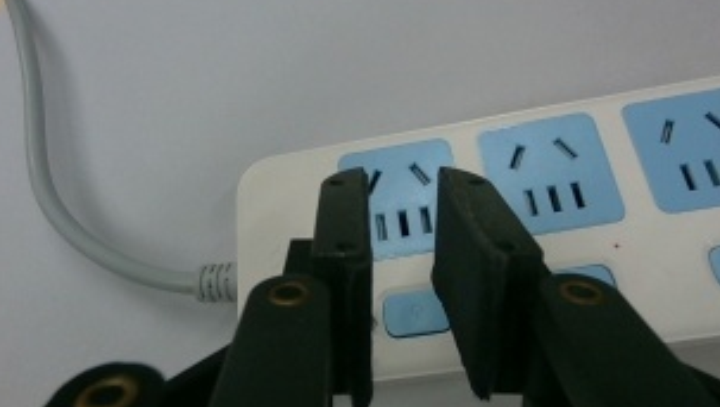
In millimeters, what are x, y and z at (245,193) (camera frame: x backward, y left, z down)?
(-160, 35, -3)

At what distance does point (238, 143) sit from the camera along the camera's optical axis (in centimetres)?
20.2

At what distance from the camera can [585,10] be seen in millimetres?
202

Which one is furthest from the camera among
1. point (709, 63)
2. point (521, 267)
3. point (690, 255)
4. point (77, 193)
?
point (77, 193)

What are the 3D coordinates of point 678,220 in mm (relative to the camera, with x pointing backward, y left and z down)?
(-135, -84, 4)

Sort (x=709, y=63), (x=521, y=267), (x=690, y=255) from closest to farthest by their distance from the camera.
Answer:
(x=521, y=267) → (x=690, y=255) → (x=709, y=63)

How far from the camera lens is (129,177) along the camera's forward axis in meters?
0.205

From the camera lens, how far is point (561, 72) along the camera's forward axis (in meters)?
0.192

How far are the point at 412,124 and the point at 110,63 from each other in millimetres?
141

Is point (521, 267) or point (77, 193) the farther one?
point (77, 193)

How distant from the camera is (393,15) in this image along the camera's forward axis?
21.4 centimetres

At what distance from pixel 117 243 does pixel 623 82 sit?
0.198 metres

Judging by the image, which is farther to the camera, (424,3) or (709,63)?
(424,3)

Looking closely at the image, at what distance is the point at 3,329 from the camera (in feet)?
0.622

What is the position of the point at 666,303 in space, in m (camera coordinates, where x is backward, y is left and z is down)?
(-0.129, -0.077, 0.025)

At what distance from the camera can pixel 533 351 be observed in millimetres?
77

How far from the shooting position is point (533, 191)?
5.67 inches

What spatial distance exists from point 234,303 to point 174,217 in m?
0.042

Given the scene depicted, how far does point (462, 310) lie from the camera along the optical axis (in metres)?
0.089

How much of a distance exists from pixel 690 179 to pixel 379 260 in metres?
0.087

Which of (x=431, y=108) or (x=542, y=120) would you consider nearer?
(x=542, y=120)

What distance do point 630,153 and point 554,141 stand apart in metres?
0.021

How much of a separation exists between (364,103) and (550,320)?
14.4 cm
